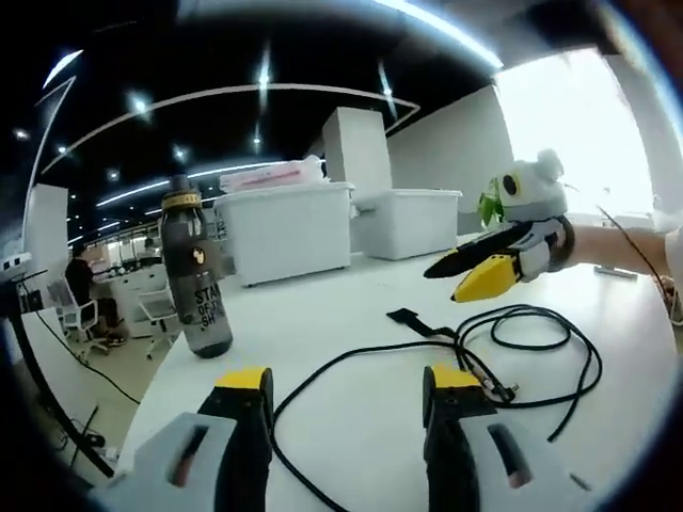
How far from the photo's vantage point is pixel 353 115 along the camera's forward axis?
2741 millimetres

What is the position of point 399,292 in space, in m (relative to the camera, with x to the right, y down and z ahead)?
(0.102, 0.067, 0.440)

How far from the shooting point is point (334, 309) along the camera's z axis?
39.2 centimetres

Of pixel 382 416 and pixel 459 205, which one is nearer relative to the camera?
pixel 382 416

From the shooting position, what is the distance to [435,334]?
25.6 centimetres

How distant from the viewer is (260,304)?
17.99 inches

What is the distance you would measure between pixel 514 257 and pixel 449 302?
230mm

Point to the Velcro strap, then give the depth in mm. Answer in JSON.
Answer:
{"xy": [411, 318], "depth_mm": 313}

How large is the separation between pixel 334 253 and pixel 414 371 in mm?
535

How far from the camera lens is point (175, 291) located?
0.720 feet

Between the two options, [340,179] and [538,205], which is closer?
[538,205]

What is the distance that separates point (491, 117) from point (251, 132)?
12.621 ft

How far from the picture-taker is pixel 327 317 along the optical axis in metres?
0.364

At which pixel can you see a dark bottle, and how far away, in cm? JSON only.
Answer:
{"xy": [197, 277], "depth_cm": 23.1}

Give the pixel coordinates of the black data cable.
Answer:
(470, 357)

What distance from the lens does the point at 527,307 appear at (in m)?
0.254

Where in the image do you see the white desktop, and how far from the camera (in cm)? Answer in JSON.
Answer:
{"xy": [352, 309], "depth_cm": 38.3}

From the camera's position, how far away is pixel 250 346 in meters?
0.279

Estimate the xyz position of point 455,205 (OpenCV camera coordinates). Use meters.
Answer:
(0.429, -0.220, 0.820)

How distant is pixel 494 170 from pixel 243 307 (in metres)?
2.967

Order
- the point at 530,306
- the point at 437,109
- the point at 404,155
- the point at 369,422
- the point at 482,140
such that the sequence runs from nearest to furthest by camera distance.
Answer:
1. the point at 369,422
2. the point at 530,306
3. the point at 482,140
4. the point at 437,109
5. the point at 404,155
